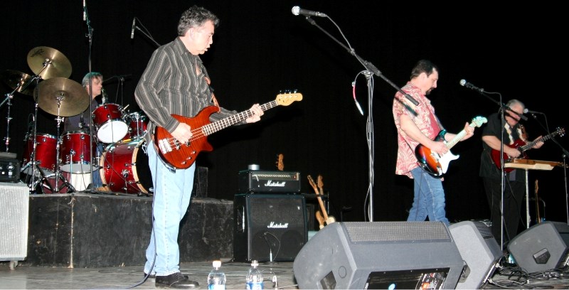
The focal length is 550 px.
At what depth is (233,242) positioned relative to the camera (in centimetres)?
522

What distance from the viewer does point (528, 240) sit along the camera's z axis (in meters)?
4.50

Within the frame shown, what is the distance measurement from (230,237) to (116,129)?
1.80 meters

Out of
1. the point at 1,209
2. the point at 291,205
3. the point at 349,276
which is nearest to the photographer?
the point at 349,276

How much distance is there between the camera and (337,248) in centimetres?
244

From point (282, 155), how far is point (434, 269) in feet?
16.0

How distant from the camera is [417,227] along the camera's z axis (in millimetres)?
2754

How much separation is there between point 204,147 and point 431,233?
1.48 m

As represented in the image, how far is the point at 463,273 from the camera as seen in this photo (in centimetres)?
313

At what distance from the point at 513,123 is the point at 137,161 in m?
4.24

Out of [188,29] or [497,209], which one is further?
[497,209]

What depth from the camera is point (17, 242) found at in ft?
14.0

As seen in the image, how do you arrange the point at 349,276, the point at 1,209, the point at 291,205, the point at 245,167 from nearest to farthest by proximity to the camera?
the point at 349,276 → the point at 1,209 → the point at 291,205 → the point at 245,167

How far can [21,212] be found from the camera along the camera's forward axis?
434cm

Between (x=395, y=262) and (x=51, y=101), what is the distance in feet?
15.5

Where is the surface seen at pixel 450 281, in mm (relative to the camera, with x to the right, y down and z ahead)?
(829, 680, 2760)

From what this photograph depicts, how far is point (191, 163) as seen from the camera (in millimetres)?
3344

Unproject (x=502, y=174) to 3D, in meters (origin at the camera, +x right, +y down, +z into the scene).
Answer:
(1.82, 0.25, 4.62)

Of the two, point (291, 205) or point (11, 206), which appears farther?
point (291, 205)

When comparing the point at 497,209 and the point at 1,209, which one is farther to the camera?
the point at 497,209

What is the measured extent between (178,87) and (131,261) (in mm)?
2060

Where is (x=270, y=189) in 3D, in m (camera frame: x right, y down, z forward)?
(-0.13, 0.42, 5.25)

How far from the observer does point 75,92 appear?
593 centimetres
